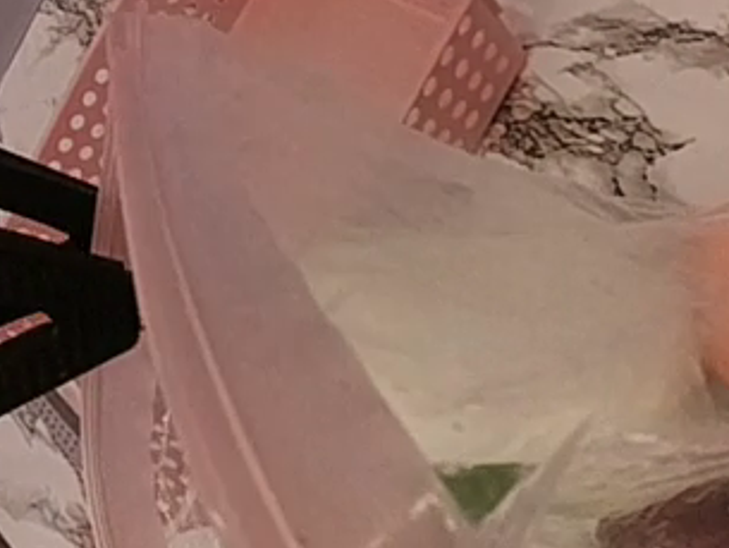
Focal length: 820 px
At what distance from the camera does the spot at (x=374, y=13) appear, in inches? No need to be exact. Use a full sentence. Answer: In this image, the depth of the spot at (x=374, y=13) is roughly 17 in.
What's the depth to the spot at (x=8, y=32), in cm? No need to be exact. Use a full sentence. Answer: Seen from the camera, the spot at (x=8, y=32) lies at a depth of 64 cm.
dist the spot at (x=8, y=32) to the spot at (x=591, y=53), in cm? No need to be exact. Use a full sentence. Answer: The straight-line distance between the spot at (x=8, y=32) and the spot at (x=591, y=53) is 51 cm.
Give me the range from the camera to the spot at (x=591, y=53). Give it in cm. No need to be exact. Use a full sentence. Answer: The spot at (x=591, y=53) is at a depth of 37 cm.
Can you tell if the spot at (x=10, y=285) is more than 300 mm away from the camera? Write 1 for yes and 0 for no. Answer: 0
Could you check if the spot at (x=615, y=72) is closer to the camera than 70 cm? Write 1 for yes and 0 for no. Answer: 1
